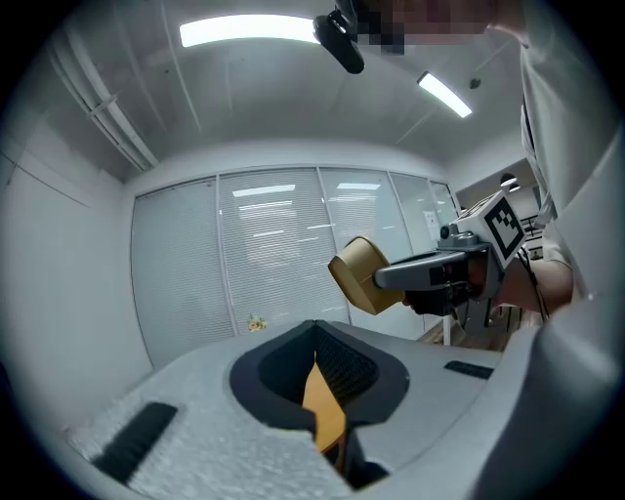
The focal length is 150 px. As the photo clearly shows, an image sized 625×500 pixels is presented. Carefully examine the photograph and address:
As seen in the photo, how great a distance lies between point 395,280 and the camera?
0.481 ft

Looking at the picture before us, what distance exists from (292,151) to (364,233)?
1248 millimetres

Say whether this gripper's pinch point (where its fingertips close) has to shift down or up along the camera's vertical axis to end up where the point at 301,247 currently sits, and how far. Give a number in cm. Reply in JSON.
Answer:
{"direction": "up", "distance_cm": 7.5}

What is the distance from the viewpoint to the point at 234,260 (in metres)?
1.21

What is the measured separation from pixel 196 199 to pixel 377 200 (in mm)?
2008

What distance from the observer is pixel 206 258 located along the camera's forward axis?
1152 mm

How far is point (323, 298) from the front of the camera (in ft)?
4.42

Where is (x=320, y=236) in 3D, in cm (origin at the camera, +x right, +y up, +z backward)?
(7.7, 12.9, -143.2)

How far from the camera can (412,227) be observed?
5.781ft

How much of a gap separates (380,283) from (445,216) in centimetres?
305.7

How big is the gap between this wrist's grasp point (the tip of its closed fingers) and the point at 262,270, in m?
1.24

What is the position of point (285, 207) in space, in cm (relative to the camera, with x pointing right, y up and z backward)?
(-26.7, 41.6, -139.6)

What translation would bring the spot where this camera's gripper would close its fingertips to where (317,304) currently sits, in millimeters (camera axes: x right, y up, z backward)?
(38, -455, -1215)

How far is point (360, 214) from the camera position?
1584 mm

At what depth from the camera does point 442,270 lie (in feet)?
0.40

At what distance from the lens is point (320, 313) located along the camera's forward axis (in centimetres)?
131.7

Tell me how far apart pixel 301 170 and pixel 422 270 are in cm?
165.6

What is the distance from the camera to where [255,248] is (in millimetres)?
1271

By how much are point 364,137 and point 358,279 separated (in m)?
2.52

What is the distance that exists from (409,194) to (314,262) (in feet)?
5.73

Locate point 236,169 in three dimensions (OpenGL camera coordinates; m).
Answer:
(-0.781, 0.829, -1.305)

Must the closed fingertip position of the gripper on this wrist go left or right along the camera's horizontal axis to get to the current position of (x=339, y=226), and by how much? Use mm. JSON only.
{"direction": "right", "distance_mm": 265}

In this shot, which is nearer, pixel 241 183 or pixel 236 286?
pixel 236 286

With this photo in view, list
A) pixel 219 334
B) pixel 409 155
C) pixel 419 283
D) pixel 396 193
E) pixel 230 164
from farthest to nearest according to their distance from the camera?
pixel 409 155
pixel 396 193
pixel 230 164
pixel 219 334
pixel 419 283

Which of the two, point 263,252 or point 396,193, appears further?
point 396,193

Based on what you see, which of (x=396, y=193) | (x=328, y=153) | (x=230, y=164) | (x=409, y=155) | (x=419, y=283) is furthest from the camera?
(x=409, y=155)

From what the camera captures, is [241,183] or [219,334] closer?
[219,334]
